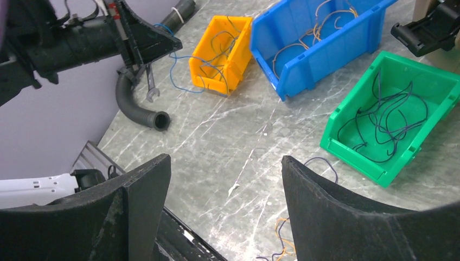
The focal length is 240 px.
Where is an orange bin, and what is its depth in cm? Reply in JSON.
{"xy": [213, 70], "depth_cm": 63.4}
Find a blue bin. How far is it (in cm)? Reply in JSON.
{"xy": [304, 65], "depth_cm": 42.2}
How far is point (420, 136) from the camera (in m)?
0.316
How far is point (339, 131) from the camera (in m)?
0.423
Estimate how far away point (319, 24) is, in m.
0.534
